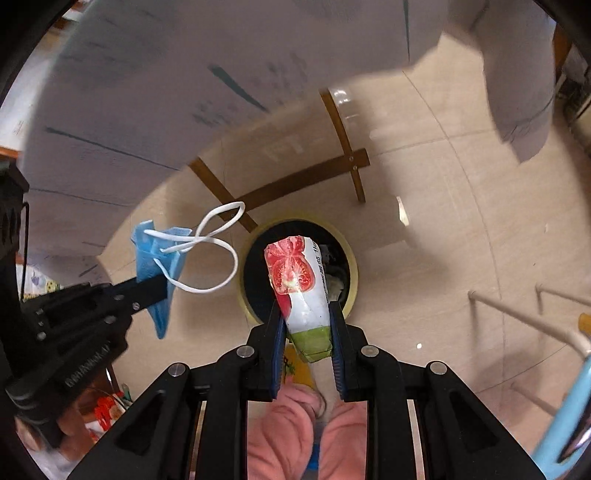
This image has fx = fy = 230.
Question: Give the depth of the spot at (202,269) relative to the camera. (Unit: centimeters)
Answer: Roughly 79.4 cm.

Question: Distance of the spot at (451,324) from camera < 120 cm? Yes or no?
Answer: Yes.

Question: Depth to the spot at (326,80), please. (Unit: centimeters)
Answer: Roughly 13.0 cm.

